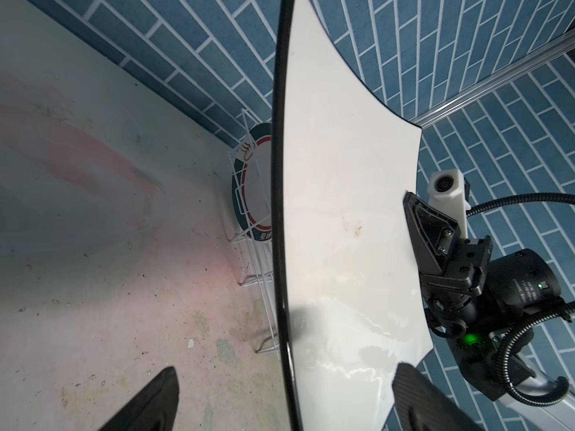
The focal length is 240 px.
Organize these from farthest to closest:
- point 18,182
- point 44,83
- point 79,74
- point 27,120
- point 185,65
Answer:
point 185,65
point 79,74
point 44,83
point 27,120
point 18,182

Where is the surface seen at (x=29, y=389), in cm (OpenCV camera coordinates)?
(-19.1, 12.0, 17.0)

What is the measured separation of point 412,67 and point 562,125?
0.430 meters

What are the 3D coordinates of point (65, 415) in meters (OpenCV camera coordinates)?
(-0.175, 0.147, 0.179)

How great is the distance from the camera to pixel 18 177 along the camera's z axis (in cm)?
21.8

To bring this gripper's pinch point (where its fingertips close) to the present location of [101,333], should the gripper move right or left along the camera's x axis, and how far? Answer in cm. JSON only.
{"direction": "left", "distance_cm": 17.6}

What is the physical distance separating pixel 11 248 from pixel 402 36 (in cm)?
65.7

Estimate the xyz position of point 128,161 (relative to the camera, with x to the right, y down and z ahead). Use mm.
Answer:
(-210, -65, 324)

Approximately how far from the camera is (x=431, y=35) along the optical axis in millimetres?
523

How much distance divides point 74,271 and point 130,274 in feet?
0.169

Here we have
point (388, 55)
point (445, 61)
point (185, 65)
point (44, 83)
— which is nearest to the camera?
point (44, 83)

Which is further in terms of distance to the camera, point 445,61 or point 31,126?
point 445,61

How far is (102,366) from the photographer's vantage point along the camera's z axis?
213 millimetres

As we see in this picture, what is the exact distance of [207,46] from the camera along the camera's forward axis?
16.49 inches

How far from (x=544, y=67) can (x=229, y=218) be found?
0.906 m

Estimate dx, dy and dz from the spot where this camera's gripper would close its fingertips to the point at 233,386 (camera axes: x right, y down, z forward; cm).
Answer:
(-7.6, 16.8, 23.3)

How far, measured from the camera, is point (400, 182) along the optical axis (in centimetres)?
20.2

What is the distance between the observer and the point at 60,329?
199 mm

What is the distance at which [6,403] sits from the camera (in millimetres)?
159

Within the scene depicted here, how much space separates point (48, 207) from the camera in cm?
22.8

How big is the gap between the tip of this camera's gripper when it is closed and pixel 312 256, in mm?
42

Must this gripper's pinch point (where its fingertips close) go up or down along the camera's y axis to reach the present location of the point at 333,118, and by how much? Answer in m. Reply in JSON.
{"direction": "up", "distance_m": 0.098}

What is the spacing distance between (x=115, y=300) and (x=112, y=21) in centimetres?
35.6

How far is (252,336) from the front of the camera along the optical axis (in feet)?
1.310

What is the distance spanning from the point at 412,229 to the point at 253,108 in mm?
455

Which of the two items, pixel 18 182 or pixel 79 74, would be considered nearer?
pixel 18 182
